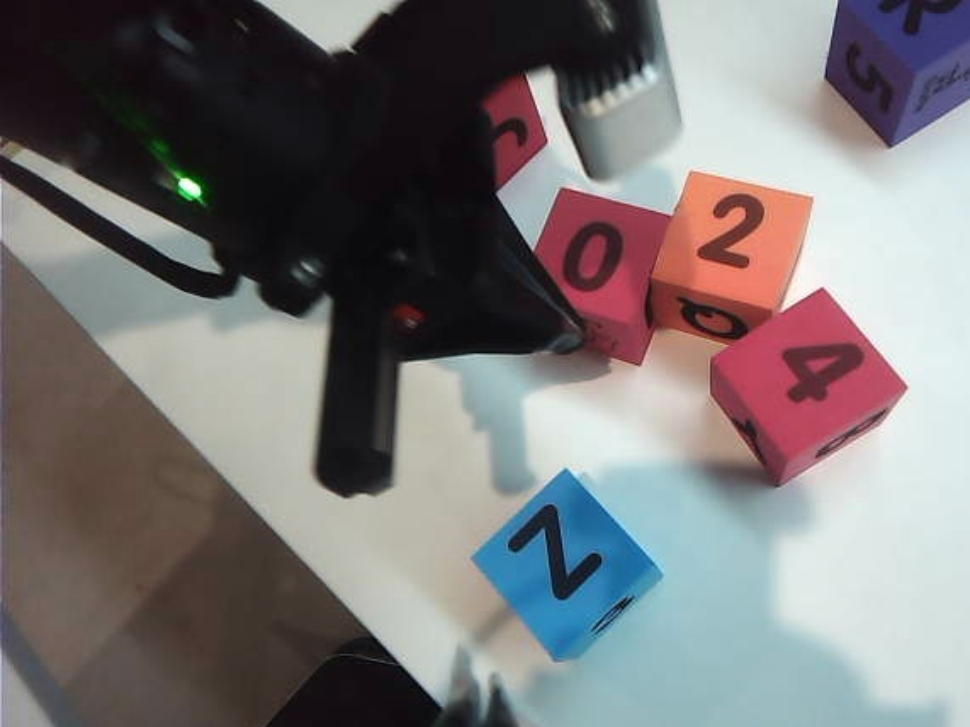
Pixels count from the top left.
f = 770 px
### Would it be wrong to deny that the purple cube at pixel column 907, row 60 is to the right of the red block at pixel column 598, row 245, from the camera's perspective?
Yes.

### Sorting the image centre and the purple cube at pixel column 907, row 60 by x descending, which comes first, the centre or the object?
The object.

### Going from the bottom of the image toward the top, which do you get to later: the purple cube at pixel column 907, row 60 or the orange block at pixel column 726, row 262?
The purple cube.

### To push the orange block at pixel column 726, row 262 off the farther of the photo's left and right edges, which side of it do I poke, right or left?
Right.

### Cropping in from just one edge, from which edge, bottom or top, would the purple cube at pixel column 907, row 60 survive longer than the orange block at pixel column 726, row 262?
Bottom.

